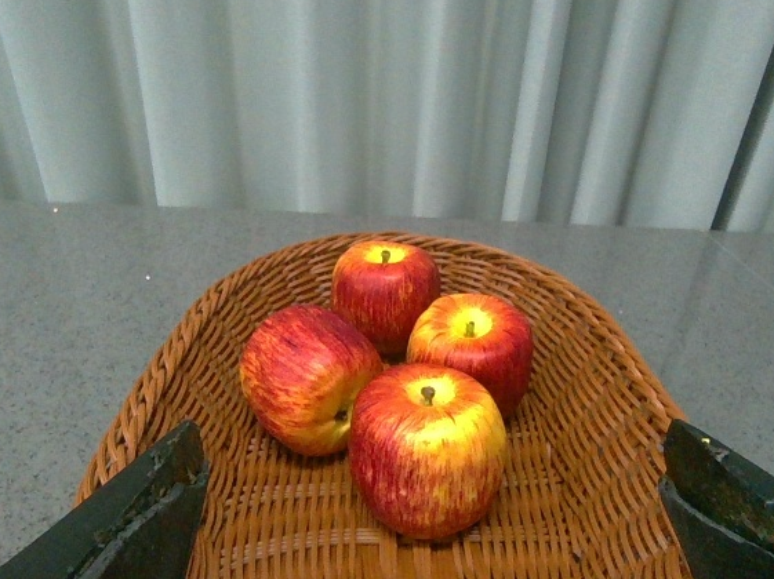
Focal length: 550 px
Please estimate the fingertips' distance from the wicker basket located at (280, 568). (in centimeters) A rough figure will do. approx 17 cm
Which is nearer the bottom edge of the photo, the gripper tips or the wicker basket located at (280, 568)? the wicker basket located at (280, 568)
